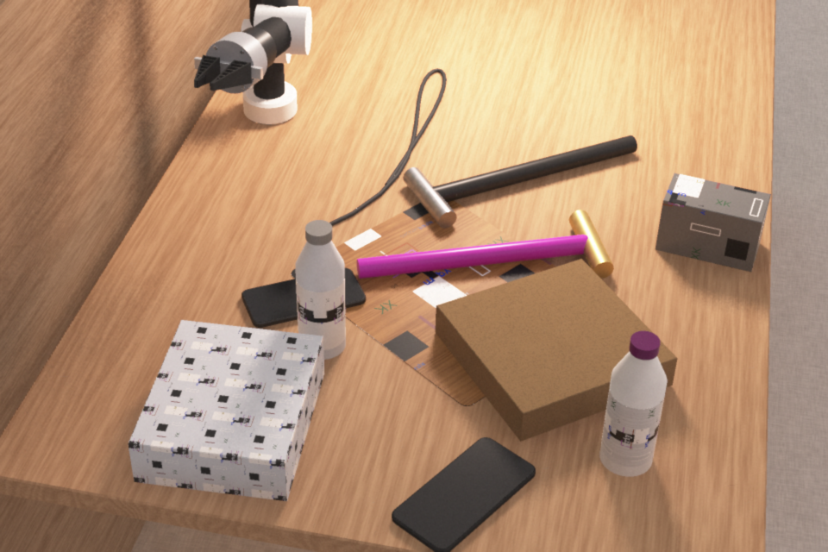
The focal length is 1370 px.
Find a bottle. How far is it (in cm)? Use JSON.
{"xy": [322, 289], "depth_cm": 153.5}
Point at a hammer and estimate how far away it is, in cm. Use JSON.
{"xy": [498, 254], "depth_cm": 172.8}
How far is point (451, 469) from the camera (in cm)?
146.0
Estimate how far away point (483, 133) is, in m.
1.98
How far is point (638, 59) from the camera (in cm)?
215.1
